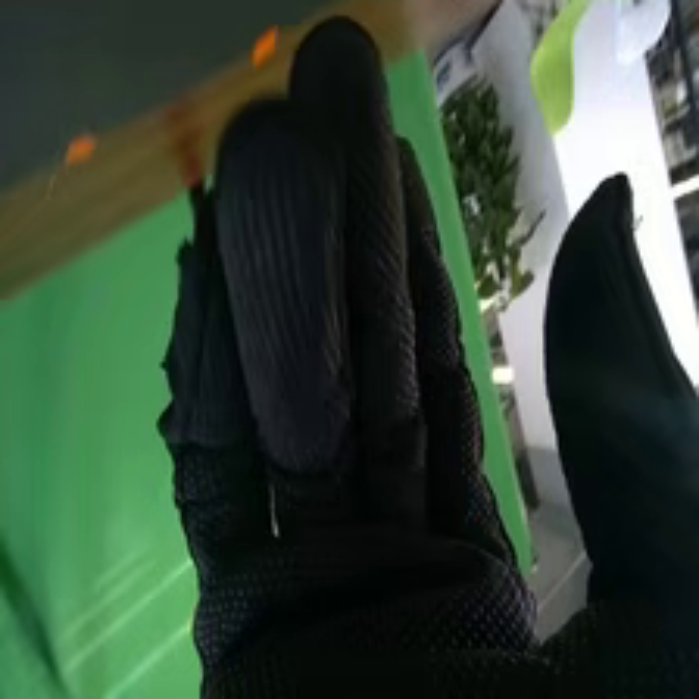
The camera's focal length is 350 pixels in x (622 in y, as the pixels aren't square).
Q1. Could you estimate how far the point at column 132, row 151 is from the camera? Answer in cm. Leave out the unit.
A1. 30.4

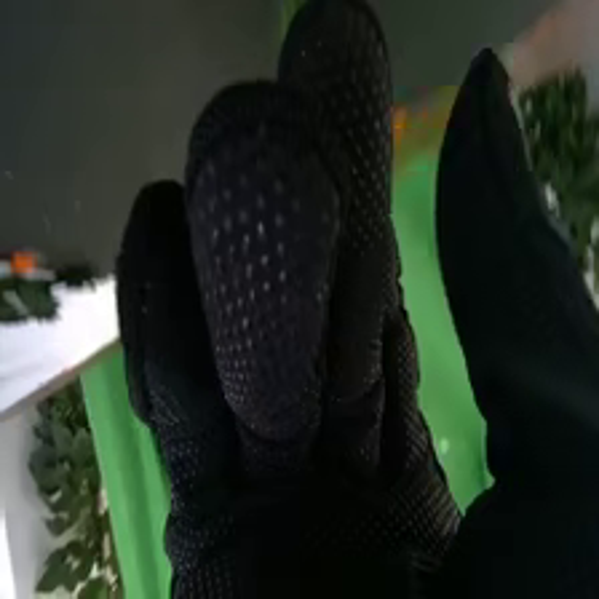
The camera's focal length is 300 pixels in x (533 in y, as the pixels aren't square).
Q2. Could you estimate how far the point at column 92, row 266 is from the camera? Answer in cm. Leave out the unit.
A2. 23.4

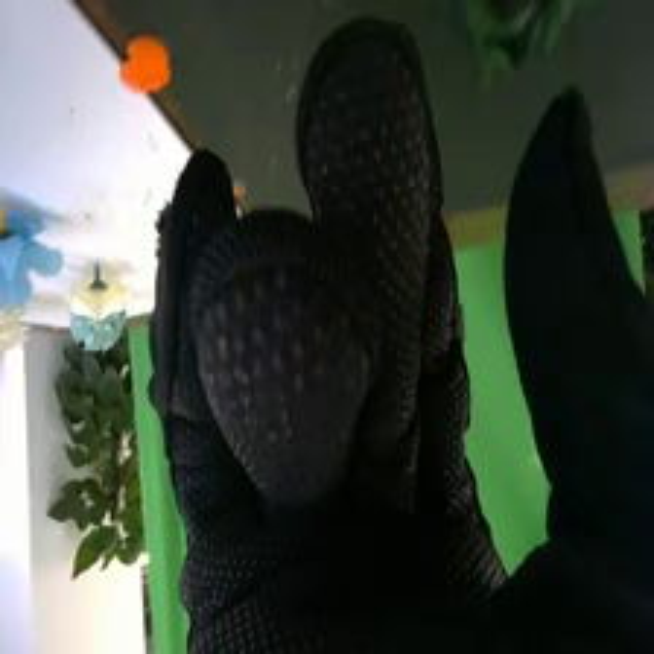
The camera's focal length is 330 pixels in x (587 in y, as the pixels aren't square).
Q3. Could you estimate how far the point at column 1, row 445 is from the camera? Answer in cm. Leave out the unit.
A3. 237.4

